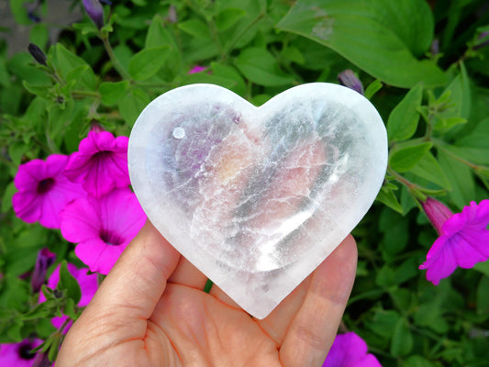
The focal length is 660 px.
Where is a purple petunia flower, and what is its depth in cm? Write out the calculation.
Location: (103, 227)
Opposite edges: (75, 251), (135, 197)
Size in the image = sqrt((135 - 75)^2 + (251 - 197)^2) = 81 px
Real size ≈ 4.0 cm
Depth = focal length * real size / size in the image = 660 * 4.0 / 81 = 32.6 cm
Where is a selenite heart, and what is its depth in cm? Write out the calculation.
Location: (257, 182)
Opposite edges: (134, 189), (383, 171)
Size in the image = sqrt((383 - 134)^2 + (189 - 171)^2) = 250 px
Real size ≈ 11.2 cm
Depth = focal length * real size / size in the image = 660 * 11.2 / 250 = 29.6 cm
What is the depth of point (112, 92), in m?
0.318
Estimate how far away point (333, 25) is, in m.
0.354
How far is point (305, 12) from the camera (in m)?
0.348
